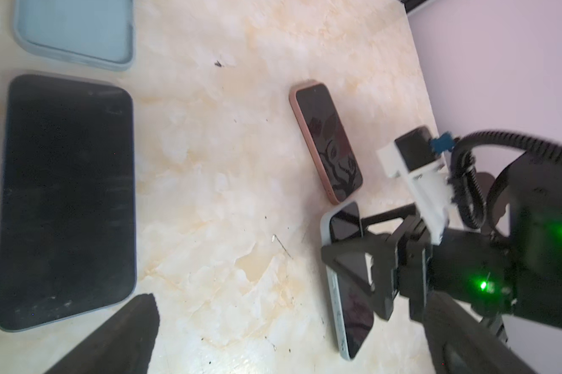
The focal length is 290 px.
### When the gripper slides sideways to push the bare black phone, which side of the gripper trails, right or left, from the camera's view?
right

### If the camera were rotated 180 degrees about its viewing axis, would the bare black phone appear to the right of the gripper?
yes

